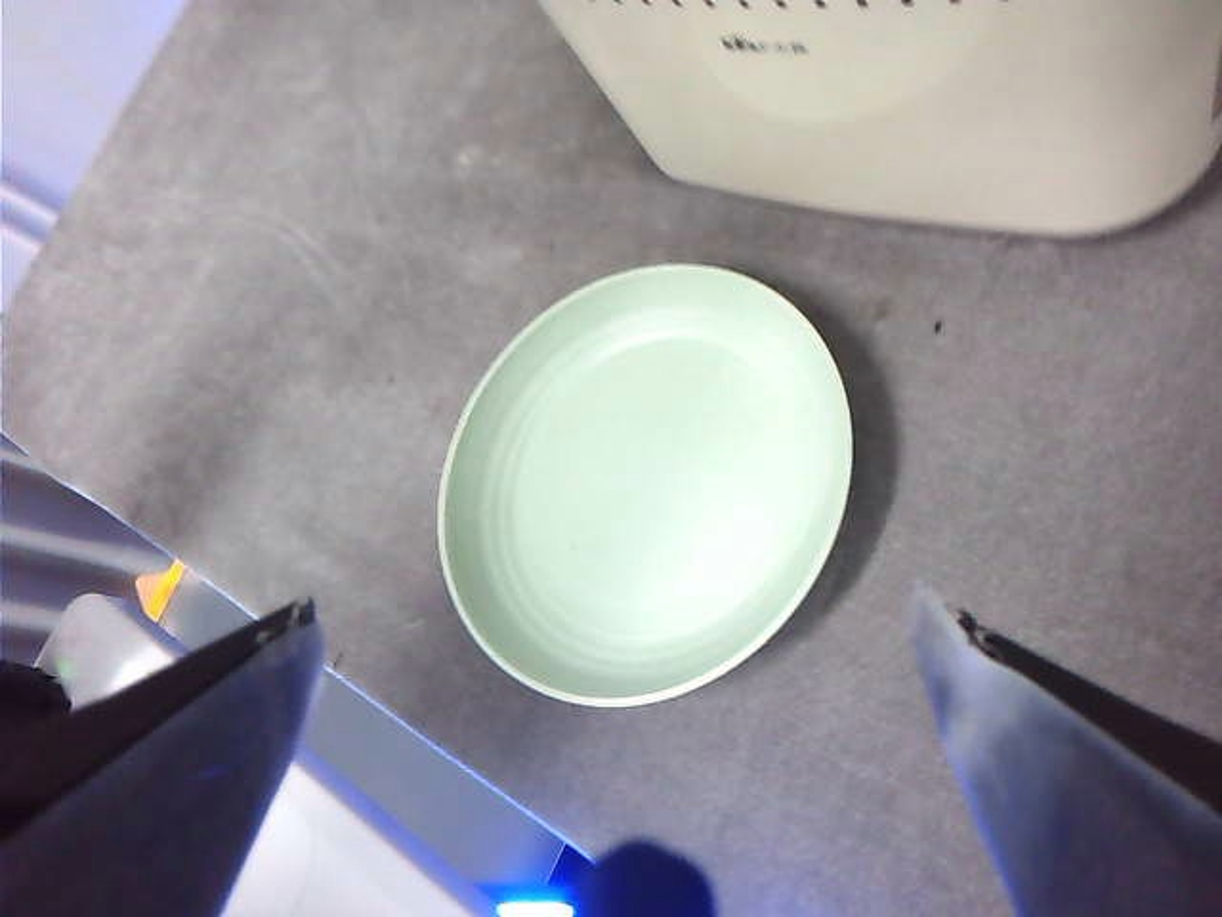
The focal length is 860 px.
Query: Across, is the plate bigger than 4 inches?
Result: yes
Query: What's the camera's distance to the plate in inches? Digits only.
Result: 15.2
Query: Let me check the distance from the plate at (648, 484) to the toaster at (898, 98). Report lengths in inches. Digits only.
Result: 7.2
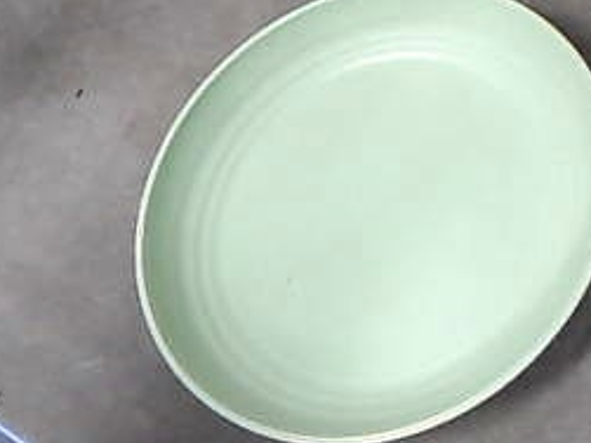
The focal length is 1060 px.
Query: Across, is the mint-green plate bigger than 4 inches?
Result: yes
Query: What's the camera's distance to the mint-green plate in inches? Digits only.
Result: 16.9
